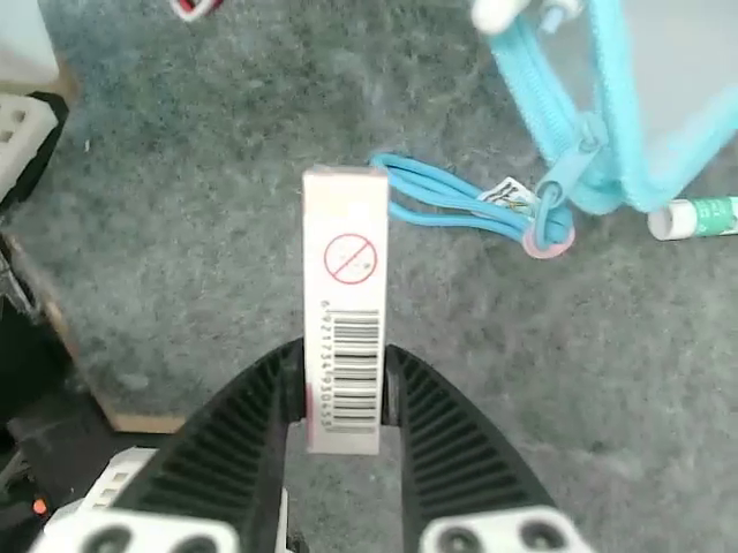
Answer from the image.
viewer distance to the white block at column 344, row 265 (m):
0.107
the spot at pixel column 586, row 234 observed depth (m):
0.264
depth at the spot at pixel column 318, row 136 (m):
0.240
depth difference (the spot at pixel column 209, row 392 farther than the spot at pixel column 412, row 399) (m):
0.139
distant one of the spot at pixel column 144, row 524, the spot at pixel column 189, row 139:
spot at pixel column 189, row 139
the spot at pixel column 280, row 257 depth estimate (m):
0.245
